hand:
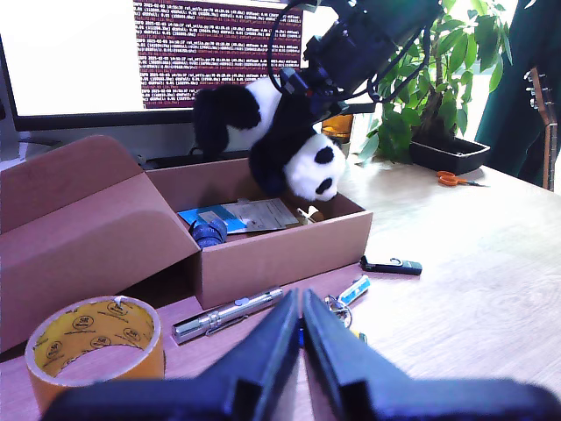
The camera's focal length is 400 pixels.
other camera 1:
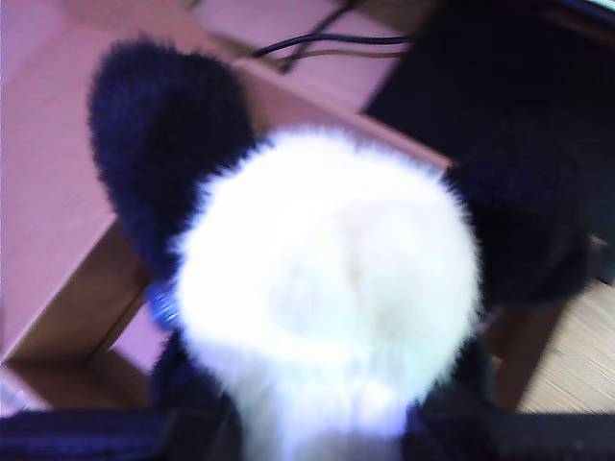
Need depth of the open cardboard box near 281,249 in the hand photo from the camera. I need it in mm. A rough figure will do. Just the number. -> 391
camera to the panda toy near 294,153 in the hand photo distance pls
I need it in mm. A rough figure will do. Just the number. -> 425
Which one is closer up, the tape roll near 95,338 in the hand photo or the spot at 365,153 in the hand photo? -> tape roll near 95,338 in the hand photo
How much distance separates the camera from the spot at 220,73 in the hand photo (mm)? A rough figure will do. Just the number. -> 559
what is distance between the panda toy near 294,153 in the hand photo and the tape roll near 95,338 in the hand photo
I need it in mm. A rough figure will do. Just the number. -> 254
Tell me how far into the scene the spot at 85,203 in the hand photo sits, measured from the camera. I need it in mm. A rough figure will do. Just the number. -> 454
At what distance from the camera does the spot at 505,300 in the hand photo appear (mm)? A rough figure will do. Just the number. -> 430
